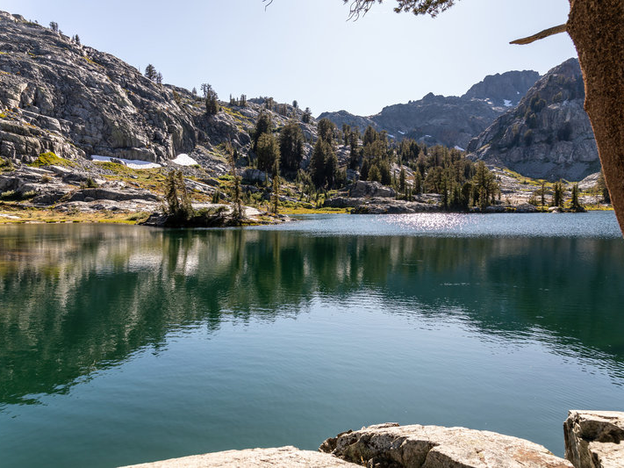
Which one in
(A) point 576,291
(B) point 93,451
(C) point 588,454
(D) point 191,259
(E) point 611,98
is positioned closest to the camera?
(E) point 611,98

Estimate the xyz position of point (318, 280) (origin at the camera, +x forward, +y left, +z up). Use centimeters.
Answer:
(4568, -76, -561)

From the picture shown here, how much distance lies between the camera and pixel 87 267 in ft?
167

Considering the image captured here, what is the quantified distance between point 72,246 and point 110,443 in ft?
220

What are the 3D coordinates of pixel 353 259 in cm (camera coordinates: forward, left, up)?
(6004, -656, -405)

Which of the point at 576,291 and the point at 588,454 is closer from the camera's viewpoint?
the point at 588,454

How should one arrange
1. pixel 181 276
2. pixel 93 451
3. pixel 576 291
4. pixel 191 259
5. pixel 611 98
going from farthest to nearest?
pixel 191 259, pixel 181 276, pixel 576 291, pixel 93 451, pixel 611 98

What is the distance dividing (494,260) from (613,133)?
56885 millimetres

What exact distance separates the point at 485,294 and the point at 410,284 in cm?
791

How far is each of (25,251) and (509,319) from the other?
7009cm

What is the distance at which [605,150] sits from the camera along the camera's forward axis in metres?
5.46

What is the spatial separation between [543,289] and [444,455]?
38.7 metres

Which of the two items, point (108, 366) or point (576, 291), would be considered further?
point (576, 291)

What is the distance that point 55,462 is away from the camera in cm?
1333

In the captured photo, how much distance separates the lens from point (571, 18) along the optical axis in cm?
574

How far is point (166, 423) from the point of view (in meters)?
15.6

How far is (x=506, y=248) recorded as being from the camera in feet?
228

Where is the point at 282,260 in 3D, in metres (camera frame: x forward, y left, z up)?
(59.50, 4.65, -4.14)

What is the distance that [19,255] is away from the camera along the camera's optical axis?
58.6 meters

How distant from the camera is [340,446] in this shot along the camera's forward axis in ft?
34.9

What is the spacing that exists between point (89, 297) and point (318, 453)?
34.6 m

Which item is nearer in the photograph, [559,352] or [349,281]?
[559,352]

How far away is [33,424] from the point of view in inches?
618
